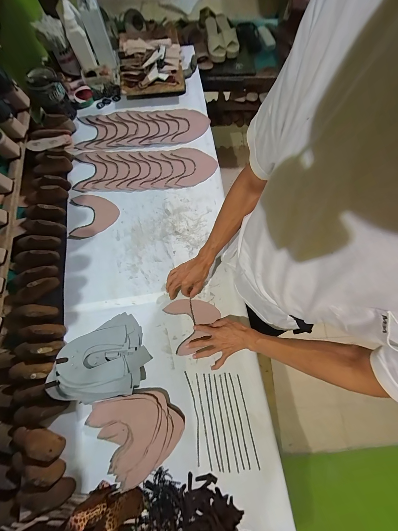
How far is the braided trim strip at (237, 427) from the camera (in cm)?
55.5
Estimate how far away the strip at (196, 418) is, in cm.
55.4
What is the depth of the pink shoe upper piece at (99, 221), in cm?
69.3
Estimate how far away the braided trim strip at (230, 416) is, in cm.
55.5
